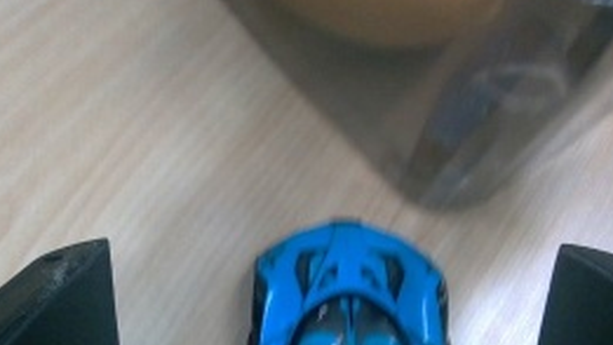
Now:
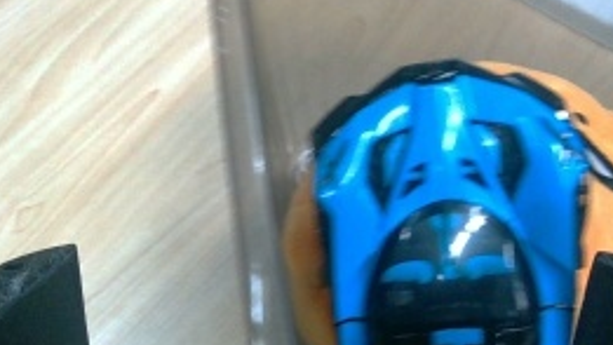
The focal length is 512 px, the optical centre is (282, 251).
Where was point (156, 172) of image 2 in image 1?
out of view
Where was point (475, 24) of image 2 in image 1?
out of view
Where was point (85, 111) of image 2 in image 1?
out of view
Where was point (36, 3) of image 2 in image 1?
out of view
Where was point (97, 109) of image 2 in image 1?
out of view
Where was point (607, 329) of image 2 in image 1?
on the gripper
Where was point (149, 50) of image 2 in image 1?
out of view
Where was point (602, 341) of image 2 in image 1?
on the gripper
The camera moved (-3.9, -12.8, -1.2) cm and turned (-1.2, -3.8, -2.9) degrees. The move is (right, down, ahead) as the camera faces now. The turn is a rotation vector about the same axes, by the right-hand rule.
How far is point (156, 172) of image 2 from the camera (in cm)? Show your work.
In image 1: out of view, so can't triangulate
Depth by eye ≈ 28.3 cm
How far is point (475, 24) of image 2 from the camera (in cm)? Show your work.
In image 1: out of view, so can't triangulate
Depth by eye ≈ 30.6 cm
